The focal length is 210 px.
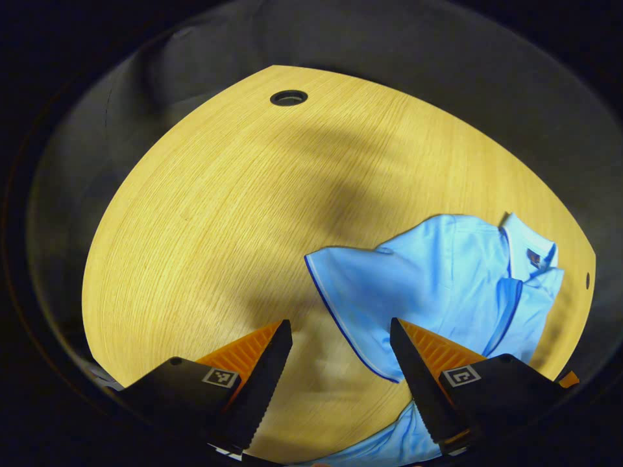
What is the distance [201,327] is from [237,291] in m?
0.060

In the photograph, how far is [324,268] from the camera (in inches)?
6.72

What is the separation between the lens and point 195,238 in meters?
0.186

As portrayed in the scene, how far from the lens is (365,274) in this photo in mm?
168

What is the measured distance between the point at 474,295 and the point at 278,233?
0.213 m

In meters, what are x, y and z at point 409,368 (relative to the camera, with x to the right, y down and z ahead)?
(0.054, 0.090, 0.087)

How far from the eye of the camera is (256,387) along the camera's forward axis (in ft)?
0.231

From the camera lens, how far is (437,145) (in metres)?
0.218

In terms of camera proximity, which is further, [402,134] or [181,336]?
[402,134]

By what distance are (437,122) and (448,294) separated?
28.2cm

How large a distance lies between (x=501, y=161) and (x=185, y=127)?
0.510m

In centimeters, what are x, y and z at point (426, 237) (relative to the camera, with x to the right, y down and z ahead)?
(11.0, 0.4, 17.7)

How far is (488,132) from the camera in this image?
215mm

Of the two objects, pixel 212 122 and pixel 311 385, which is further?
pixel 212 122

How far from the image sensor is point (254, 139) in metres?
0.223

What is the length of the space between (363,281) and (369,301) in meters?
0.021

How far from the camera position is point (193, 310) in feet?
0.538

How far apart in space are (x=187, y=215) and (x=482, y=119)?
443mm

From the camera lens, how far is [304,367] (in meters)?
0.149

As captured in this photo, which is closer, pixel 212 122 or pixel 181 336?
pixel 181 336

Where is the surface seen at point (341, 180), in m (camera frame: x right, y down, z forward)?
(0.030, -0.061, 0.203)
